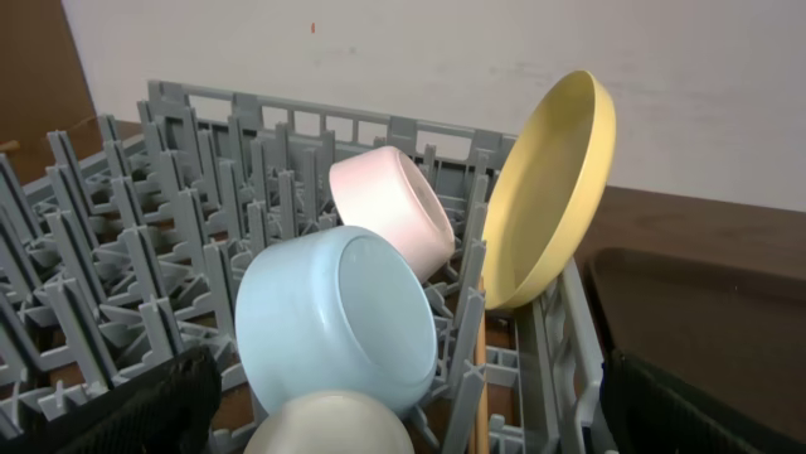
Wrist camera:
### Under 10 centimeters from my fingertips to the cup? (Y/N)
Y

